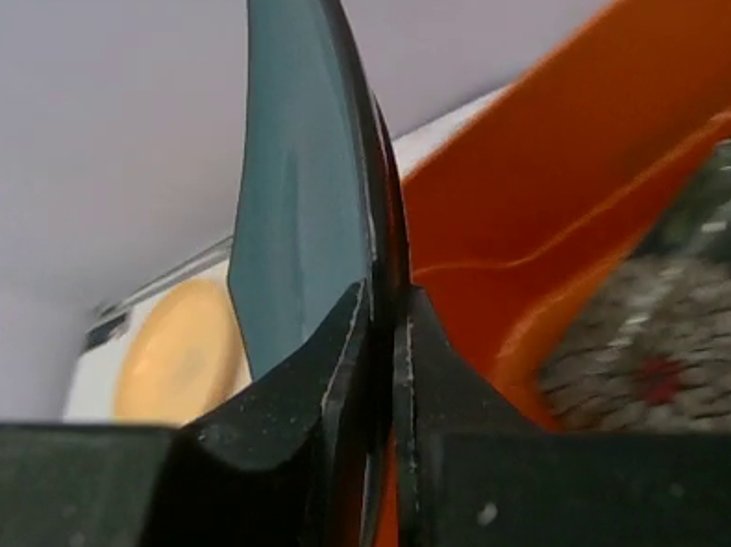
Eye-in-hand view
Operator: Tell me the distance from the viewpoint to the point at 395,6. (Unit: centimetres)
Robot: ~55.8 centimetres
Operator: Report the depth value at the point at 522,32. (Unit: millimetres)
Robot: ~573 millimetres
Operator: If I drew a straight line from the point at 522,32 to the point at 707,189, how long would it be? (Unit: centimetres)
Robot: ~25.6 centimetres
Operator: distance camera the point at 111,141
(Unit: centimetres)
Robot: ~73.0 centimetres
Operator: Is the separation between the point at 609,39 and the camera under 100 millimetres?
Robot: No
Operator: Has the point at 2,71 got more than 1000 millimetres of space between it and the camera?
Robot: No
